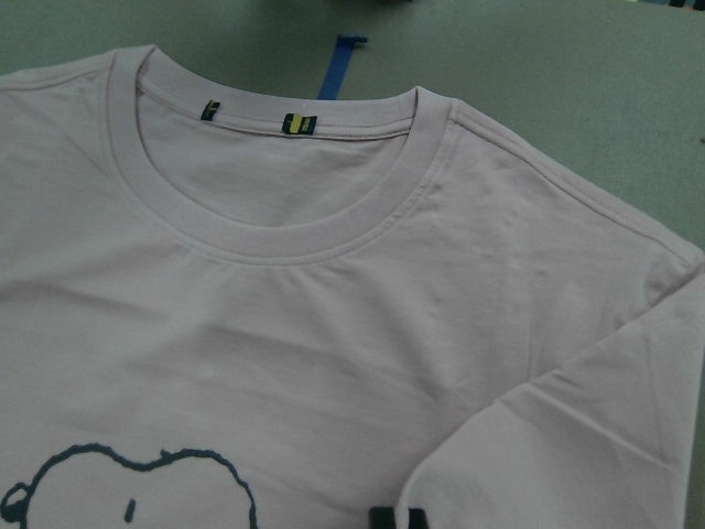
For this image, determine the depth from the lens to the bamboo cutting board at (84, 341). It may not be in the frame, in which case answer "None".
None
